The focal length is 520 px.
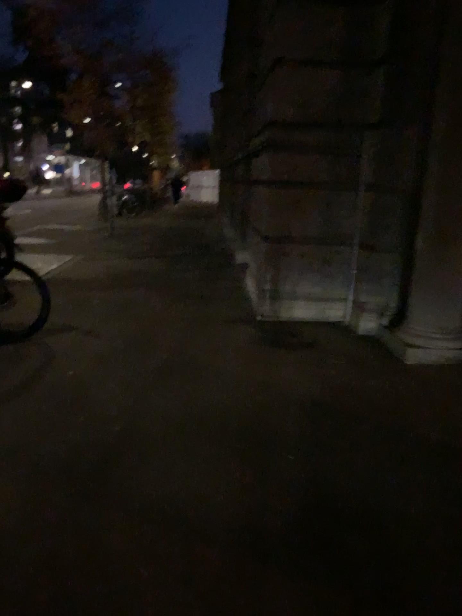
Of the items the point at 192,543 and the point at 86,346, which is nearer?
the point at 192,543

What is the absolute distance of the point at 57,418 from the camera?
279cm

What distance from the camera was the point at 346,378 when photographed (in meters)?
3.56

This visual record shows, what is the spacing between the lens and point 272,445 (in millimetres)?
2627

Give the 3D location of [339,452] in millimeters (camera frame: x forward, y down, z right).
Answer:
(2578, 755, 546)

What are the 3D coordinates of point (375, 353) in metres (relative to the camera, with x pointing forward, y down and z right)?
(4.07, 0.41, 1.15)

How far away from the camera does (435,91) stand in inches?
147

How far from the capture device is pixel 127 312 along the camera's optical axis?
4.86m

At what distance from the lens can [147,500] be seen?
2.13m

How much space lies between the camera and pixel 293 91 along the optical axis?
459cm

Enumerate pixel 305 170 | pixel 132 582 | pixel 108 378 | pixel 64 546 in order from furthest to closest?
pixel 305 170, pixel 108 378, pixel 64 546, pixel 132 582

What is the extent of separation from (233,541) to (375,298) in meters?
3.11

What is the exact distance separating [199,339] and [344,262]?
161cm

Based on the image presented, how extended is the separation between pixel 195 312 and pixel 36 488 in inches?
115

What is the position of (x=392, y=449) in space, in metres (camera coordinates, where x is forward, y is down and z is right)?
(2.62, 0.76, 0.82)

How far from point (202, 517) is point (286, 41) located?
402 centimetres

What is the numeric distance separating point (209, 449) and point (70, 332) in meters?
2.12

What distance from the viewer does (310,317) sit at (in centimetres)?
494

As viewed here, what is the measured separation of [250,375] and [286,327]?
1.23 m

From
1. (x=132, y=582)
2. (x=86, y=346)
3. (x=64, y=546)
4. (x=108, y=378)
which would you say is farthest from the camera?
(x=86, y=346)

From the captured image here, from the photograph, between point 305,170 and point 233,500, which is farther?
point 305,170

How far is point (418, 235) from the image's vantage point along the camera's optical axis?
396cm
